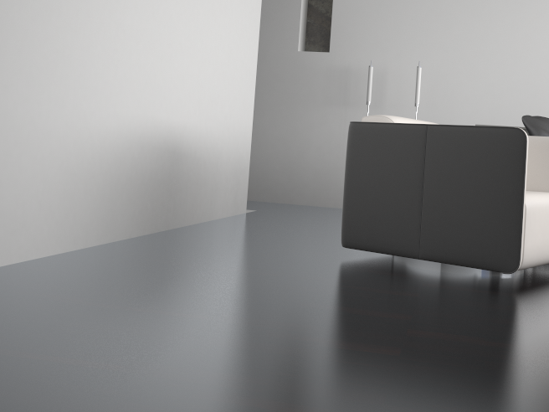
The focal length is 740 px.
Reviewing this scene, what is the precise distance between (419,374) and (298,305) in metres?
0.74

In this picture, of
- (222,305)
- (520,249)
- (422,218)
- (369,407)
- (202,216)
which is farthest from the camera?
(202,216)

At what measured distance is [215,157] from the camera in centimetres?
495

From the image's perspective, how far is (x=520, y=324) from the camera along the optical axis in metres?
2.34

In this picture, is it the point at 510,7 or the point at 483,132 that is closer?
the point at 483,132

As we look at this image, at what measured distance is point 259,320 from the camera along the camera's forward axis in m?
2.16

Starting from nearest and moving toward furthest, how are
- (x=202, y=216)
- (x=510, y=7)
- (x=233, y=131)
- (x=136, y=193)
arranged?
(x=136, y=193)
(x=202, y=216)
(x=233, y=131)
(x=510, y=7)

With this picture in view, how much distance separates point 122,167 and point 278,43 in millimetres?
3816

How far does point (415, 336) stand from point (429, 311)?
38cm

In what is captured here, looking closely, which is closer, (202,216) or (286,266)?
(286,266)

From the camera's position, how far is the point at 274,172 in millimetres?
7161

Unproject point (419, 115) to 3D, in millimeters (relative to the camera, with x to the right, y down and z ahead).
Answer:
(1355, -837, 6789)

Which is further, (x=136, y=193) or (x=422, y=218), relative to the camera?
(x=136, y=193)

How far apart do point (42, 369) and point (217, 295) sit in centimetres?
94

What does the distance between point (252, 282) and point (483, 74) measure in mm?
4596

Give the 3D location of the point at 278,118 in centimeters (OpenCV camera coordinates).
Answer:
(4, -85, 713)

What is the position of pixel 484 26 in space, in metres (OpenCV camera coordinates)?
(1.94, -1.65, 6.60)

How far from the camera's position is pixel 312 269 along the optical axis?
10.4ft

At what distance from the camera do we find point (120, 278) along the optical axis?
8.78 feet

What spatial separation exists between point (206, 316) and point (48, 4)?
1.46m

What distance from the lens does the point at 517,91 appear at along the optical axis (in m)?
6.56

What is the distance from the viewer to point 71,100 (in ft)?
10.1

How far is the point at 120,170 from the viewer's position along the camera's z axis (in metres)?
3.61
